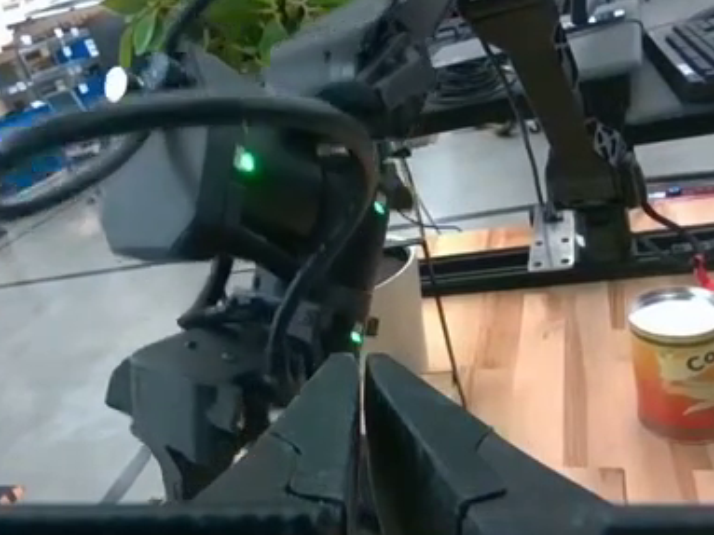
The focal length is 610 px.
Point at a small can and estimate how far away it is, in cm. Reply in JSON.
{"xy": [679, 317], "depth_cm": 43.9}
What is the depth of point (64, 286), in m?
4.212
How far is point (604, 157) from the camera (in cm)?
58.6
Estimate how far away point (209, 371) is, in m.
0.231
